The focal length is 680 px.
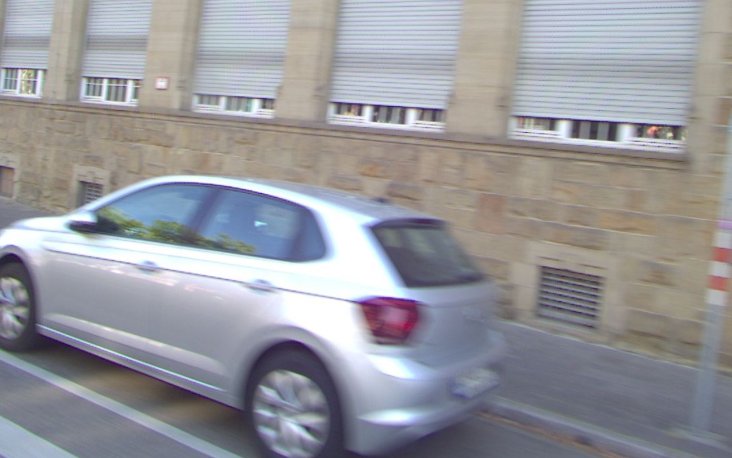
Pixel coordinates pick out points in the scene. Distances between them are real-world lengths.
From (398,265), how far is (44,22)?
11.8 meters

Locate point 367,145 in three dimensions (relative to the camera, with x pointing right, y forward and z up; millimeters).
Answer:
(27, 8636, 1036)

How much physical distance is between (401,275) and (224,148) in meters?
6.86

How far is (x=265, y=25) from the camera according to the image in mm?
9871

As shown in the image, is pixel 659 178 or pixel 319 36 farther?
pixel 319 36

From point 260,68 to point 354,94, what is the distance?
174 centimetres

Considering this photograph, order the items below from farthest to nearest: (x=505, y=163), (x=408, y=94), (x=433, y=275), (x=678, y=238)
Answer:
(x=408, y=94) → (x=505, y=163) → (x=678, y=238) → (x=433, y=275)

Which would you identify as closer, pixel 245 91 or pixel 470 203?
pixel 470 203

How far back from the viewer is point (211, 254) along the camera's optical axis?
3.95m

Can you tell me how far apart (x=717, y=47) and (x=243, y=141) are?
6127 mm

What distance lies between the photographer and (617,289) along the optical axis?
7.08 metres

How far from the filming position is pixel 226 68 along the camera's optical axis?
1028 cm

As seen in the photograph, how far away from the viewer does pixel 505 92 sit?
773cm

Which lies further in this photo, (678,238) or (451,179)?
(451,179)

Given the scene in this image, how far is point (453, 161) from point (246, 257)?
4347 millimetres

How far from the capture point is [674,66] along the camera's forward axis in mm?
7011

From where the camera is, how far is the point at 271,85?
980cm

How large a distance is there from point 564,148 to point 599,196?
2.02ft

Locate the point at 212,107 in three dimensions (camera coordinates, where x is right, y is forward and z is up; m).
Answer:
(-2.41, 10.50, 1.84)

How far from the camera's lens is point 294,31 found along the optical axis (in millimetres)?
9253

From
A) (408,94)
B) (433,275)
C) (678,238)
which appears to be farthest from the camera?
(408,94)

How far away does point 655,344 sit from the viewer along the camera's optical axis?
6886 millimetres

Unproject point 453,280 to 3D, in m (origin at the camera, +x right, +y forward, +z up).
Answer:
(0.49, 3.83, -0.27)
